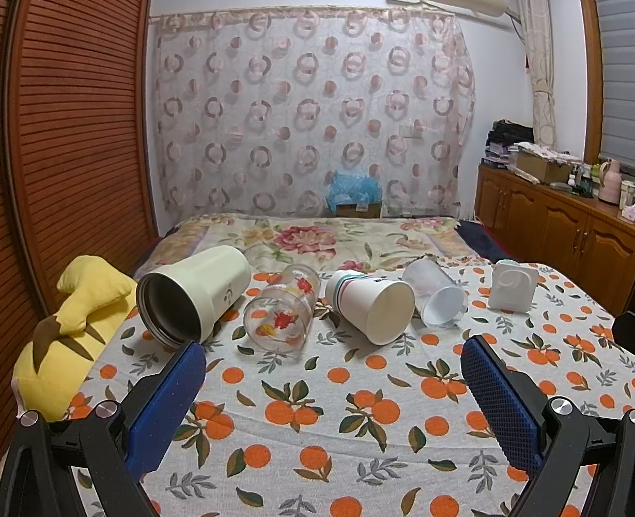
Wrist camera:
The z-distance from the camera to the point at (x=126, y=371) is 273 mm.
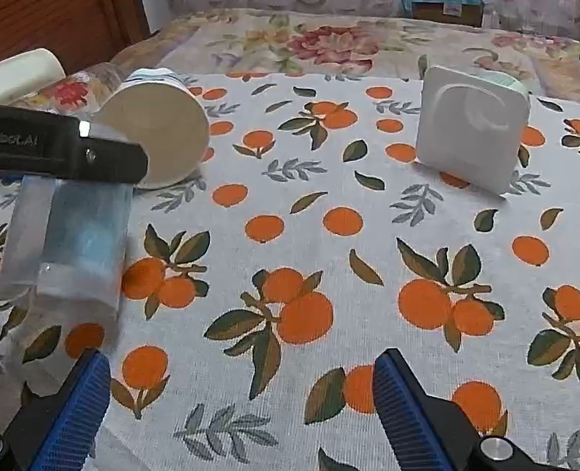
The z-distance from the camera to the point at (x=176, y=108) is 252 mm.
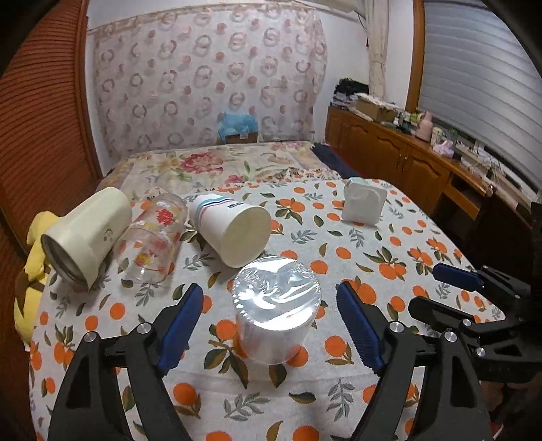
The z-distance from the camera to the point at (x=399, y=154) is 1235 mm.
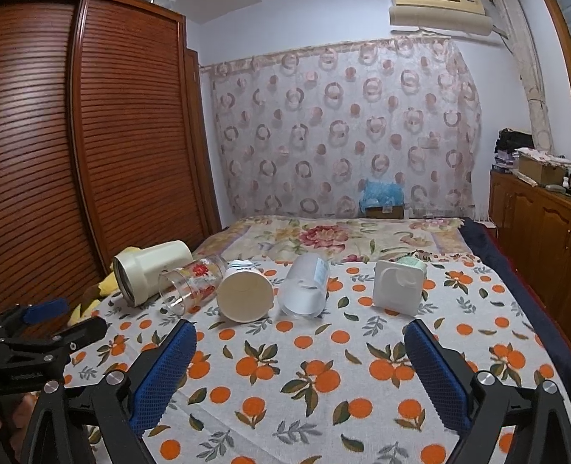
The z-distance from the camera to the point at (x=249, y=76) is 2039 mm.
